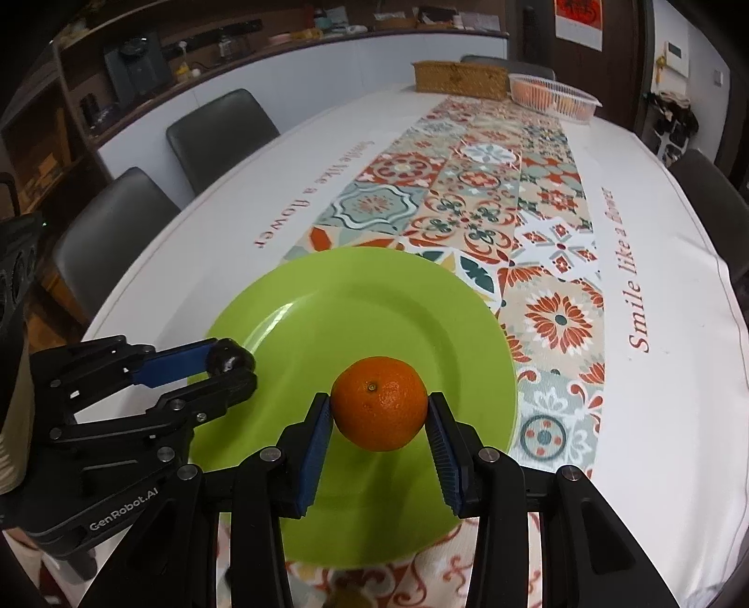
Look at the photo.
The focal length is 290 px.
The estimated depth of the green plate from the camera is 8.3 in.
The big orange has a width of 1.5 in.
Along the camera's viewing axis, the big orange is 4.1 in out.
